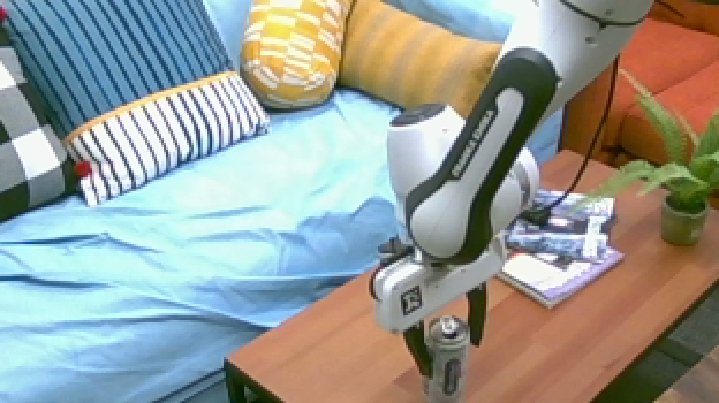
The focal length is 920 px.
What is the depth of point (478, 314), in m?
1.207
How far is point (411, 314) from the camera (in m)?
1.115
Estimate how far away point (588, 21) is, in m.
0.825
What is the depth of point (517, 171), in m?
0.997
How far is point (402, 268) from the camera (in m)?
1.100
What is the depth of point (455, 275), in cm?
114.5
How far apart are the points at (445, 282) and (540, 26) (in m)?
0.388
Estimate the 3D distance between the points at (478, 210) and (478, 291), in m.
0.287
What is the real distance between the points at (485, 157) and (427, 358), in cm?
35.9
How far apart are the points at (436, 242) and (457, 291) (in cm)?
21.6
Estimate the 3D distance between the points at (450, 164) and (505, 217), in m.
0.098
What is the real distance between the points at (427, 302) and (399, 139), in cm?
21.4
